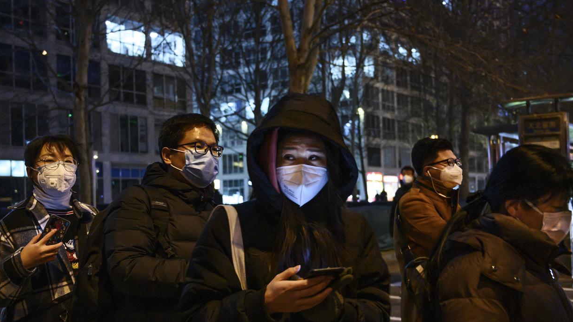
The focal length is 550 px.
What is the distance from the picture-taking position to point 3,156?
28494mm

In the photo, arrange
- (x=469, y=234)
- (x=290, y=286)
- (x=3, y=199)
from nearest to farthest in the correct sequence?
1. (x=290, y=286)
2. (x=469, y=234)
3. (x=3, y=199)

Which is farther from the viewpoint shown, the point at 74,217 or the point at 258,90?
the point at 258,90

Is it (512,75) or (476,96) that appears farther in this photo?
(476,96)

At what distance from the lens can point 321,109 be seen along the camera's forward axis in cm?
218

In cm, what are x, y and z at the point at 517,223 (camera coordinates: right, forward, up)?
(88, 208, -24)

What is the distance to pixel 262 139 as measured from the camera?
87.4 inches

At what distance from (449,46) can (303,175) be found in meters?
10.2

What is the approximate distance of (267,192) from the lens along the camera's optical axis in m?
2.08

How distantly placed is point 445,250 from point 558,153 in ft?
2.09

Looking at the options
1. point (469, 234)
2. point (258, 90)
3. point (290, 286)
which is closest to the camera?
point (290, 286)

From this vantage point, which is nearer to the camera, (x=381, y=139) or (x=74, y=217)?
(x=74, y=217)

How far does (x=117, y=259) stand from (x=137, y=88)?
34394 millimetres

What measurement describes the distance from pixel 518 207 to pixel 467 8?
1280 cm

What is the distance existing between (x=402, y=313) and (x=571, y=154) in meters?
10.9

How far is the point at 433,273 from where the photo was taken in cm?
224

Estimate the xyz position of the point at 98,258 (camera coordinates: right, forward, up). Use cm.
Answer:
(-99, 291, -52)

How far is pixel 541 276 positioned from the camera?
2.07 m

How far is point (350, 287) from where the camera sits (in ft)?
6.97

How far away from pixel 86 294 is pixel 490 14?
1492 centimetres

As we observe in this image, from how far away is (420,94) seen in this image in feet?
111

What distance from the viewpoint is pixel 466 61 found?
11.4 m

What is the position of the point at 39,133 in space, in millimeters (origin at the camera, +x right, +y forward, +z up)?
(-12744, 28373, 1423)
